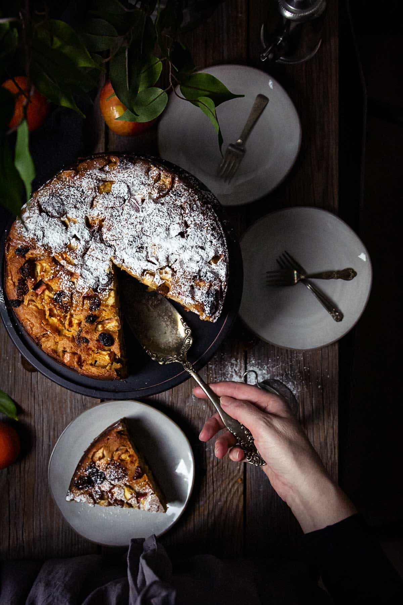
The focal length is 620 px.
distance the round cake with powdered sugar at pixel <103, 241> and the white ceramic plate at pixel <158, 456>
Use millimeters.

279

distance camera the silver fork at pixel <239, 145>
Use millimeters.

760

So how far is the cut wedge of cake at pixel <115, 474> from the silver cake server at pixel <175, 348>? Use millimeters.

172

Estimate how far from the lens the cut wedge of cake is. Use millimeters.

733

